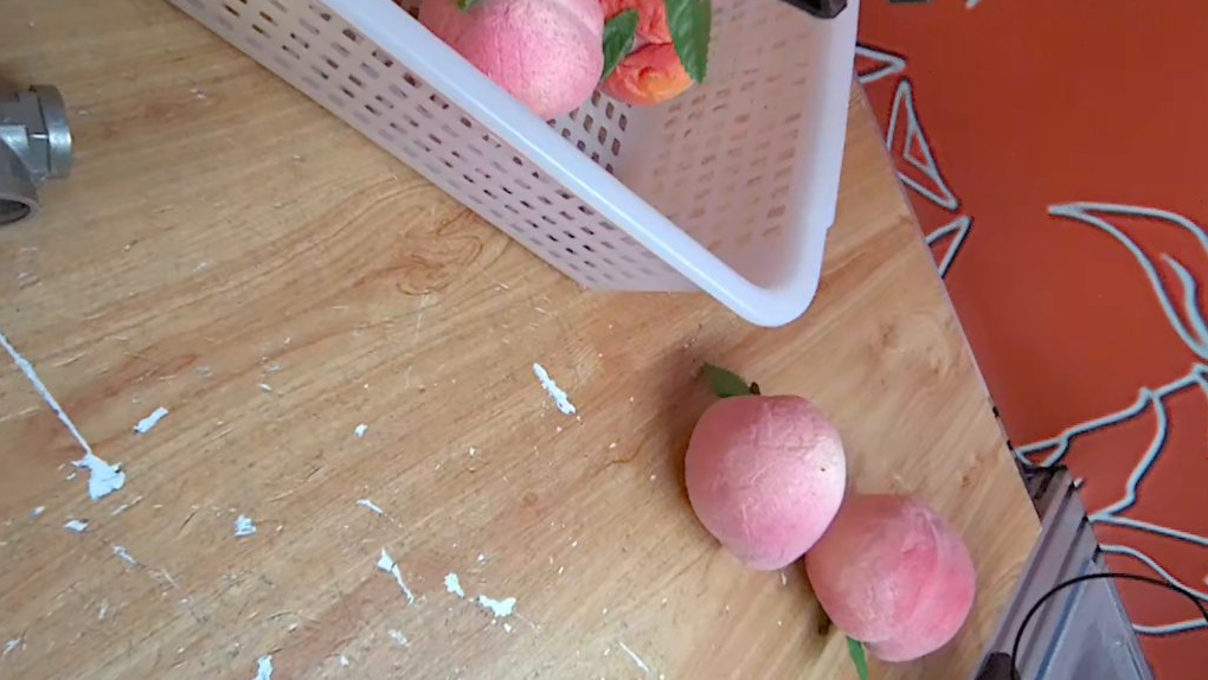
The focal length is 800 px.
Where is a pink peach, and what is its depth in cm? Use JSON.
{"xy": [892, 569], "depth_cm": 38.8}
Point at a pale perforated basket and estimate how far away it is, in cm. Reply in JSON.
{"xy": [686, 194], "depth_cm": 37.7}
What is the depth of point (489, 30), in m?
0.29
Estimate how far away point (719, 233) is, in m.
0.35
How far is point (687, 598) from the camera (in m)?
0.38
